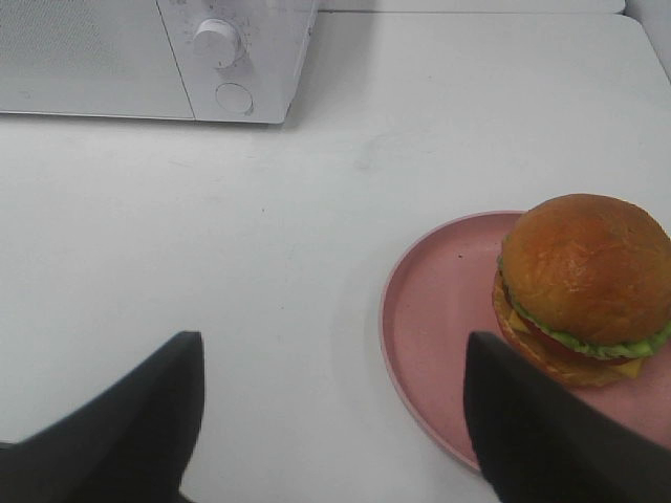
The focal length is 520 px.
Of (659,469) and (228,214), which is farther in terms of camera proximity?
(228,214)

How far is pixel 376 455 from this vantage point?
0.334 metres

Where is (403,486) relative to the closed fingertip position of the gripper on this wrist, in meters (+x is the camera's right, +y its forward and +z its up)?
(0.041, 0.202, -0.125)

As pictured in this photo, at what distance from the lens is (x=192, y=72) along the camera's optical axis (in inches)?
19.17

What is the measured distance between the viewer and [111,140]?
0.544 meters

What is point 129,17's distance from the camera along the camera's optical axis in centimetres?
45.1

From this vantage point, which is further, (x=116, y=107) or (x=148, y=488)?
(x=116, y=107)

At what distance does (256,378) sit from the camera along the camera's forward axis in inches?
14.69

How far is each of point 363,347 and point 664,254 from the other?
0.651ft

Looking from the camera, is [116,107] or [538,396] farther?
[116,107]

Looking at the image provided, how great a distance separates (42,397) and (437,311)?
29.1 centimetres

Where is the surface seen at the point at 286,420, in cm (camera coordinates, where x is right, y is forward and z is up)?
(-3.3, 35.3, -12.8)

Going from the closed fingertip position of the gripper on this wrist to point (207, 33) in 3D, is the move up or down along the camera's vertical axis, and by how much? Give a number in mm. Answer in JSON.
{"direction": "up", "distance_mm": 195}

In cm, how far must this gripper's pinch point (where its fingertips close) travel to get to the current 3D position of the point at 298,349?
27.1

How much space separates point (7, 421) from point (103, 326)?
8.6 centimetres

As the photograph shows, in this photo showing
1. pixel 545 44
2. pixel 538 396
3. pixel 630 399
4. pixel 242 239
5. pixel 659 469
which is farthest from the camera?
pixel 545 44

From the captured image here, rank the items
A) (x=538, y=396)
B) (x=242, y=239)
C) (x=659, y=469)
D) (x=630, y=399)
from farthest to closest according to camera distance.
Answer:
(x=242, y=239)
(x=630, y=399)
(x=538, y=396)
(x=659, y=469)

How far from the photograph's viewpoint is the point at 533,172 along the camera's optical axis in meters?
0.483

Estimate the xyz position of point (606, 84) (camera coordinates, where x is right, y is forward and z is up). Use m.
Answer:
(0.288, 0.561, 0.156)

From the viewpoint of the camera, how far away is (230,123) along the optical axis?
21.80 inches

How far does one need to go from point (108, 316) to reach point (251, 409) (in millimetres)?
142

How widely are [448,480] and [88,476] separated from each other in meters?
0.302

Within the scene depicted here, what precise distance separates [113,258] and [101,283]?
0.084ft

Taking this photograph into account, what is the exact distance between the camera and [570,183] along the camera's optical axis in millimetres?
471

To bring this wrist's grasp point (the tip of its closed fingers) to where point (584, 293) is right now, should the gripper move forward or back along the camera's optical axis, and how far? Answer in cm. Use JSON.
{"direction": "forward", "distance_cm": 18.0}

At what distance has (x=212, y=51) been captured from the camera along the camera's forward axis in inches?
17.64

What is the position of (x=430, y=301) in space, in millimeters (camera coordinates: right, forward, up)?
(72, 398, -53)
